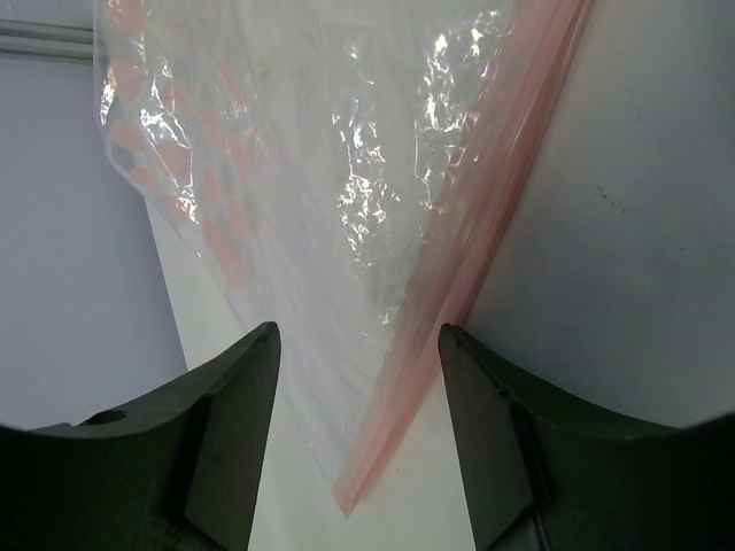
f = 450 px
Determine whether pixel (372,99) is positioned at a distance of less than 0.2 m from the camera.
Yes

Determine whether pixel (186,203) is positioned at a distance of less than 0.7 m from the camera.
Yes

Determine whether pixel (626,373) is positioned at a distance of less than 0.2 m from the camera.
Yes

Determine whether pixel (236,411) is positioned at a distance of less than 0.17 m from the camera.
Yes

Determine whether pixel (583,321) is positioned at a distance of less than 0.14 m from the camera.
Yes

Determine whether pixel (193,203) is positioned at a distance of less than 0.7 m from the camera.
Yes

